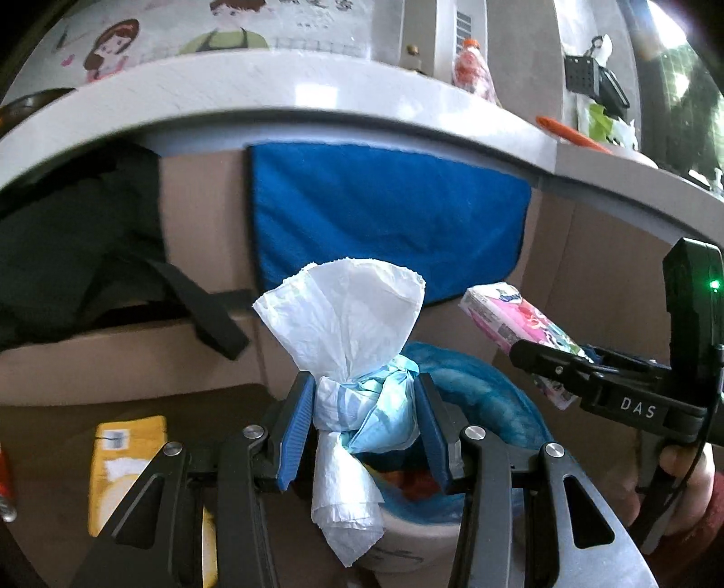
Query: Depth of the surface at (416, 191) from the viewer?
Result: approximately 25.2 cm
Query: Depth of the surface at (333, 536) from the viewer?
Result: approximately 7.4 cm
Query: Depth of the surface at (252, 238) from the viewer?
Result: approximately 22.1 cm
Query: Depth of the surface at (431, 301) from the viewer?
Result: approximately 33.0 cm
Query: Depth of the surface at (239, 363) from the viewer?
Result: approximately 28.0 cm
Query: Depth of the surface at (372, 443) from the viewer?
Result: approximately 10.3 cm
